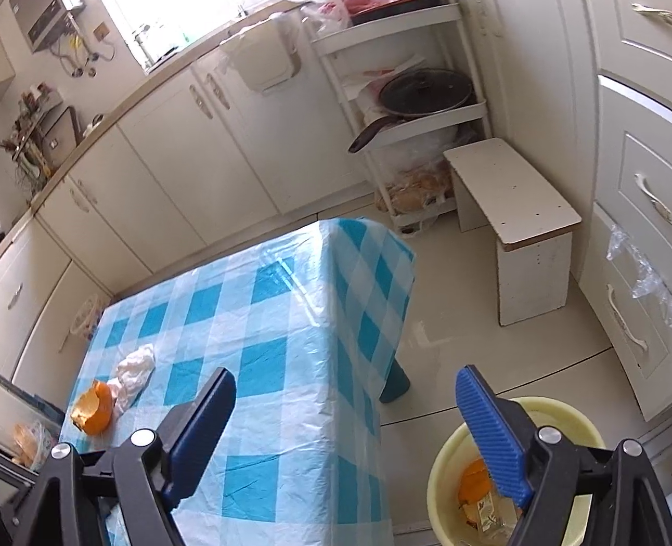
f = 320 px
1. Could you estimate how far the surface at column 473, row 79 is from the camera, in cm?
66.1 cm
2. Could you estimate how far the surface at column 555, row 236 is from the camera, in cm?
45.4 cm
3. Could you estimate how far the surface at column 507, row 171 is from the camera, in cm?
59.1 cm
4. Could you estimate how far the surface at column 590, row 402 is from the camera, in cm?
43.9 cm
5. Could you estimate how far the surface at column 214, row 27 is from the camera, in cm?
108.3 cm
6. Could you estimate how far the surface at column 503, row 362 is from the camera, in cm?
58.5 cm
